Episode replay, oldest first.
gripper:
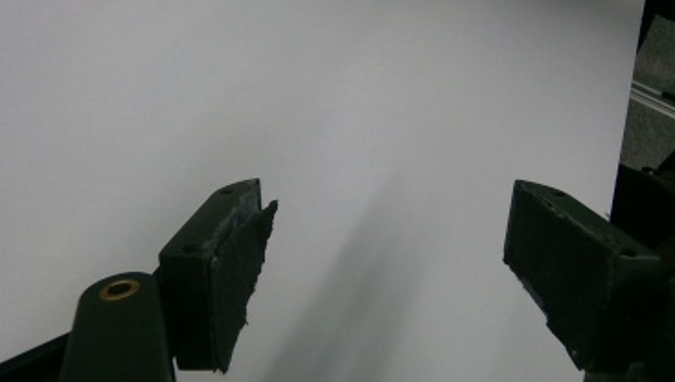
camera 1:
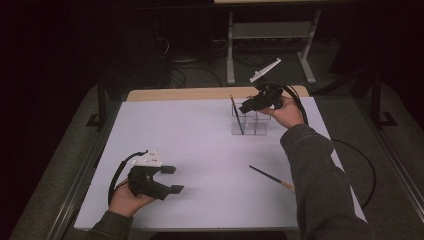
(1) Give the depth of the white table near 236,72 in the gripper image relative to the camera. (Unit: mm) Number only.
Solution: 228
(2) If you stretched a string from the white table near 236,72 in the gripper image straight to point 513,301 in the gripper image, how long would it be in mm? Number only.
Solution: 188
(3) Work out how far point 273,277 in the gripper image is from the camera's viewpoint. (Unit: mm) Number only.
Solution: 175
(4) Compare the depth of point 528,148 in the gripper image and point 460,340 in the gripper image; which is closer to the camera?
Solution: point 460,340 in the gripper image
